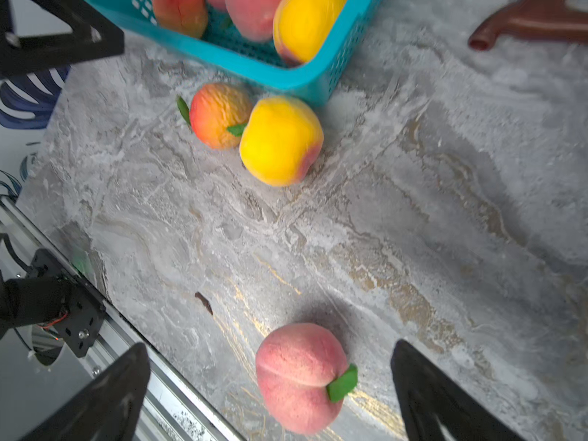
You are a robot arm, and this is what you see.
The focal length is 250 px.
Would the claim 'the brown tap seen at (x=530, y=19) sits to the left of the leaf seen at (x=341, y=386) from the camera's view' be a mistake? yes
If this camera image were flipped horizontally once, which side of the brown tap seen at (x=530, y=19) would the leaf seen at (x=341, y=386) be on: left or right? right
